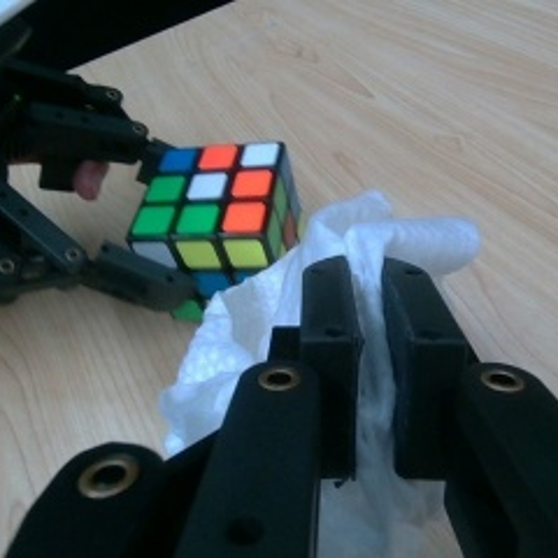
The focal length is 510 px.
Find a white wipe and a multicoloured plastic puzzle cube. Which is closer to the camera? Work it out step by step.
White wipe: at (377, 510), depth ~ 9.0 cm
Multicoloured plastic puzzle cube: at (217, 217), depth ~ 19.1 cm
Comparison: 9.0 < 19.1
Closer to the camera: white wipe
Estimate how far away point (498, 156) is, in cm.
29.1
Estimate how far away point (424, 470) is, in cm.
8.1
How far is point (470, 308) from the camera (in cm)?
23.1
